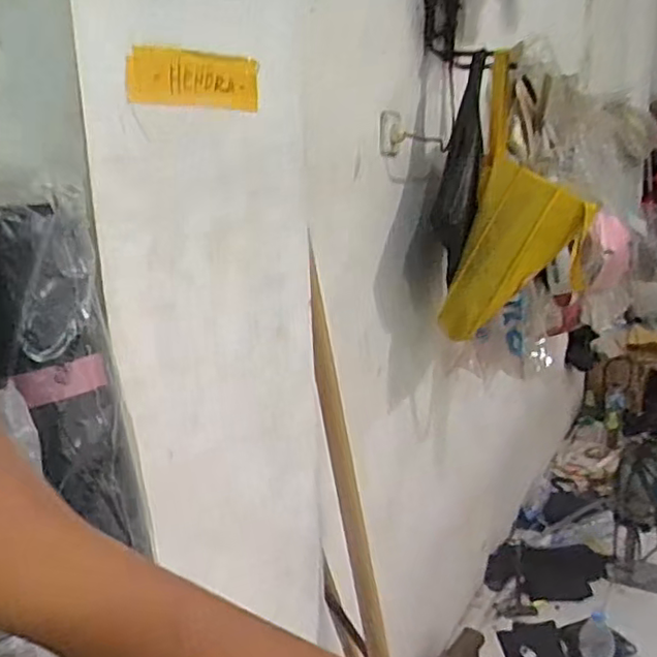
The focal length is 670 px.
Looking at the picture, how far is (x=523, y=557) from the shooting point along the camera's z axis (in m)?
2.392

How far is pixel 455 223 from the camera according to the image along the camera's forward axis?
1.396 m

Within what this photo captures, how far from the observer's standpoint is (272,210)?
35.08 inches

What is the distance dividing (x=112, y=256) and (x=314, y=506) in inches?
23.25

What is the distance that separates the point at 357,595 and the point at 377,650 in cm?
10.2

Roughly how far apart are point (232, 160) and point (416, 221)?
2.789 ft

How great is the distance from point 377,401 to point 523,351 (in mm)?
366

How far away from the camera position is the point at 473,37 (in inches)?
58.57

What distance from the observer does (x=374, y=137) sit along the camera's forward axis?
1284 millimetres

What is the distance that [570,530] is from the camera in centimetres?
259.4

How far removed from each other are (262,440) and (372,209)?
570 millimetres

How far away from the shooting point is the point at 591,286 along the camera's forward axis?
2.350 meters

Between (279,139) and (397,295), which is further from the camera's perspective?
(397,295)

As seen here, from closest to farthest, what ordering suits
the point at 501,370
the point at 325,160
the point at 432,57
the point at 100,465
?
the point at 100,465 < the point at 325,160 < the point at 432,57 < the point at 501,370

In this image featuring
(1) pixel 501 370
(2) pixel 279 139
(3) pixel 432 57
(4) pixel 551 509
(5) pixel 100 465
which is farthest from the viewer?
(4) pixel 551 509

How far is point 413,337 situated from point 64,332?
1167 millimetres

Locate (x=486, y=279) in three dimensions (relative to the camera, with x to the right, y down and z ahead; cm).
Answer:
(32.6, -10.1, 139.0)

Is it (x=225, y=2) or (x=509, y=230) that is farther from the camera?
(x=509, y=230)

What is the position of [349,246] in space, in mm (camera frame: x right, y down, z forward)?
(42, -162, 1324)

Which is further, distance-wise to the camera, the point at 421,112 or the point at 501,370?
the point at 501,370

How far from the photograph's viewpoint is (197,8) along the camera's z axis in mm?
754

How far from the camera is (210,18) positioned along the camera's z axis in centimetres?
77.5

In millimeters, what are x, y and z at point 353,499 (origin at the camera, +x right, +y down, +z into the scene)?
(43, 290, 1138)
